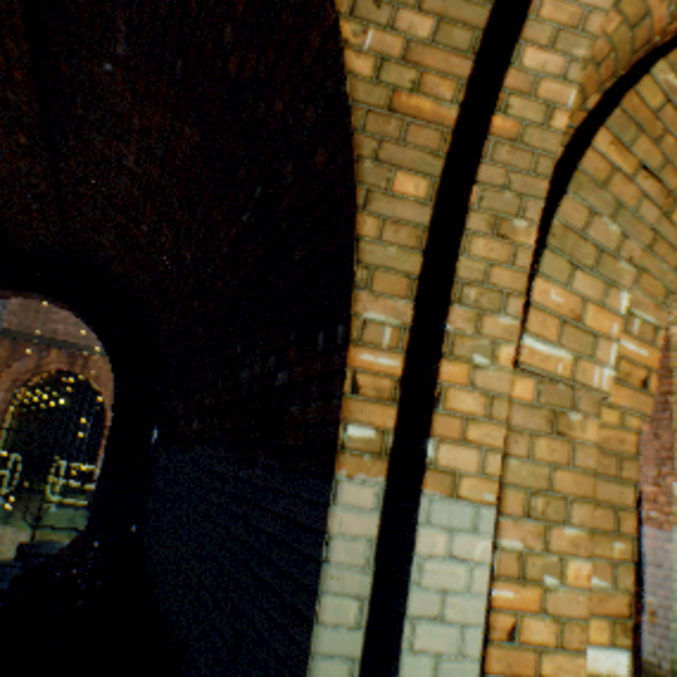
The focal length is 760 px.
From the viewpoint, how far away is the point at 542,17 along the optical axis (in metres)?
2.42

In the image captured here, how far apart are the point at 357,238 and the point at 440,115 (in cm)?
55

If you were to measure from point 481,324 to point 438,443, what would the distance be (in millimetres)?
425

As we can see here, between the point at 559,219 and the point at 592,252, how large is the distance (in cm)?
18

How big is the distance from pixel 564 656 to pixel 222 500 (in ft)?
8.73

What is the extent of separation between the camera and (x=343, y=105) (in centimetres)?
270

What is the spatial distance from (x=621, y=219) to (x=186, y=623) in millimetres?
3885

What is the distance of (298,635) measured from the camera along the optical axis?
2.80m

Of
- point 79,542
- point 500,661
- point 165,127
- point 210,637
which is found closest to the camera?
point 500,661

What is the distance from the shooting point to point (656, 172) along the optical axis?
2.93 m

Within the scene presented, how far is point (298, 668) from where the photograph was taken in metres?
2.73

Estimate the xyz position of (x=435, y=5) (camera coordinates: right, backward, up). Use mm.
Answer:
(347, -2557, 1185)

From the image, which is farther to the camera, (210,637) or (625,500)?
(210,637)

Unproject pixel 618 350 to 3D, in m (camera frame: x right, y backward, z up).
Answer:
(1.07, -2.93, -0.02)

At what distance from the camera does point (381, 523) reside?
272 centimetres

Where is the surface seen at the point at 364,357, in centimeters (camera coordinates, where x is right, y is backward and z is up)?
(9, -274, -5)

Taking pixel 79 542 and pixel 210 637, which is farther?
pixel 79 542

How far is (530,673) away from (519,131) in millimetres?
1747

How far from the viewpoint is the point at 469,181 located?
2629mm

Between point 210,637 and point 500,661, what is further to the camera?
point 210,637

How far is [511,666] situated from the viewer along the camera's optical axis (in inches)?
99.9

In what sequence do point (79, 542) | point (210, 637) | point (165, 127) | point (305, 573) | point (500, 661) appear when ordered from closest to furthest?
1. point (500, 661)
2. point (305, 573)
3. point (210, 637)
4. point (165, 127)
5. point (79, 542)

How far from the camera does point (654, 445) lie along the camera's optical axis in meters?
8.51
